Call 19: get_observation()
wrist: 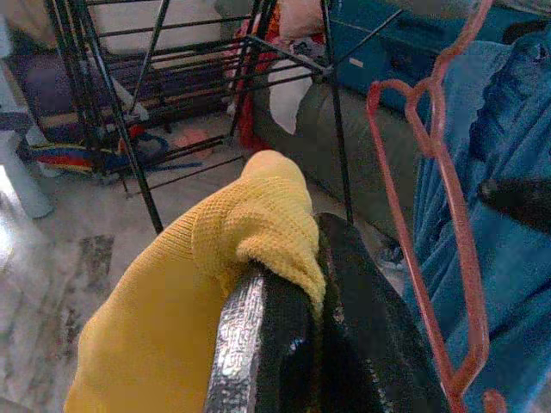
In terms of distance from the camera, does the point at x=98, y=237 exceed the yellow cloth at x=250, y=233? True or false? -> true
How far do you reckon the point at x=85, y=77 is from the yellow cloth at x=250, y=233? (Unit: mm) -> 998 mm or so.
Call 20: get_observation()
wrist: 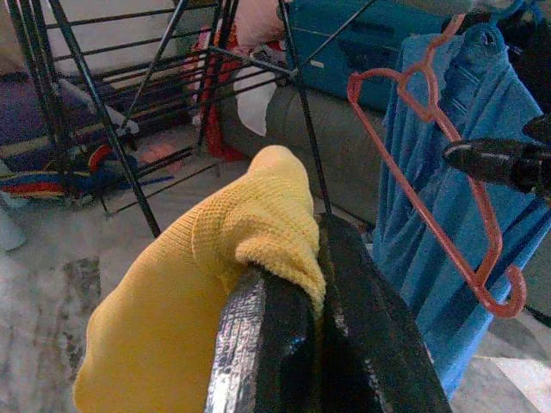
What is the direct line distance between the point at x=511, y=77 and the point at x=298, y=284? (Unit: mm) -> Somewhere around 465 mm.
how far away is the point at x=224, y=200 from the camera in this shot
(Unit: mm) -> Roughly 77 mm.
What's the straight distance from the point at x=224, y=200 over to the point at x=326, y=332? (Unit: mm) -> Around 35 mm, point to point.
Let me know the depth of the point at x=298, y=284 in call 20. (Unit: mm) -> 63 mm from the camera.
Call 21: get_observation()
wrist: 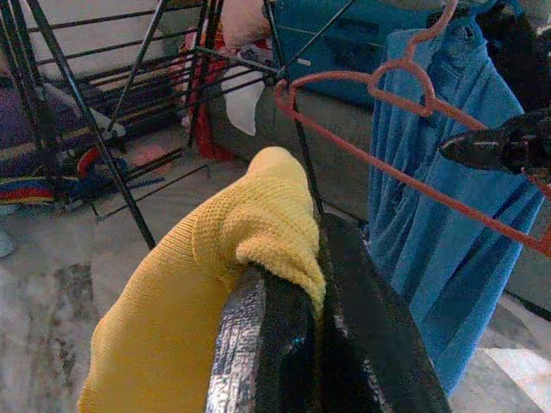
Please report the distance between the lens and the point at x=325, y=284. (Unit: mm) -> The depth is 63 mm.
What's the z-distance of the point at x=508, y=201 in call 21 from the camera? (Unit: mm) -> Around 430 mm.
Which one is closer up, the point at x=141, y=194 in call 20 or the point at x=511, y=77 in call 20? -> The nearer one is the point at x=511, y=77 in call 20.
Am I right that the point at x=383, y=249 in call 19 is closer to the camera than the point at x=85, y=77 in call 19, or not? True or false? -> false
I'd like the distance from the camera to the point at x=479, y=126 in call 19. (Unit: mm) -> It's about 434 mm away.
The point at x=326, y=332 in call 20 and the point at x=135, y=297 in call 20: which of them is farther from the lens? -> Looks like the point at x=135, y=297 in call 20.
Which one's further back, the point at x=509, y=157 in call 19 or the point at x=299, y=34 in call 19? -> The point at x=299, y=34 in call 19 is the more distant one.
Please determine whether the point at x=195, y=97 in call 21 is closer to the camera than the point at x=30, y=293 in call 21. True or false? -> false
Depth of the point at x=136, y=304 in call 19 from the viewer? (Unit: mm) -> It's roughly 102 mm from the lens.
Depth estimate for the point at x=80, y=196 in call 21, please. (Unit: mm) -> 1237 mm, roughly.
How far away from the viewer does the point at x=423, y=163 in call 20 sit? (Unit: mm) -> It's roughly 562 mm from the lens.
